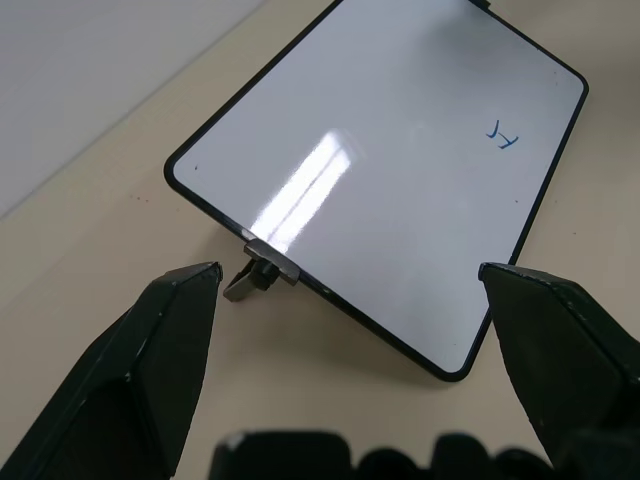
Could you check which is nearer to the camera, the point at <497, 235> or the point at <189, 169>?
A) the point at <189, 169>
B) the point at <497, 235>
A
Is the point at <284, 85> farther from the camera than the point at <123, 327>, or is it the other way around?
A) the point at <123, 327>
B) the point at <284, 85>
B
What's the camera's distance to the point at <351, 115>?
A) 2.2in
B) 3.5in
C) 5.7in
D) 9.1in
D
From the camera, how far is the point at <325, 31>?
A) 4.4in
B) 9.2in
B
